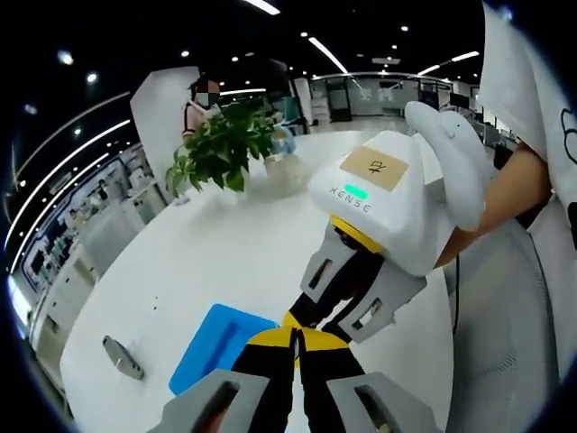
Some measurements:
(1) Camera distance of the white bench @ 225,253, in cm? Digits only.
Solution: 45.5
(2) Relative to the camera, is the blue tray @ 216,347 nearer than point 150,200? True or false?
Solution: true
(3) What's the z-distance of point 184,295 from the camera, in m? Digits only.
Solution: 0.365
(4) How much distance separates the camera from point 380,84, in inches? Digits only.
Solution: 147.8
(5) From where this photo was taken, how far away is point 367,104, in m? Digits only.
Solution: 4.307
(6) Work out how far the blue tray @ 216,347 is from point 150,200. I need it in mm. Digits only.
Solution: 3612
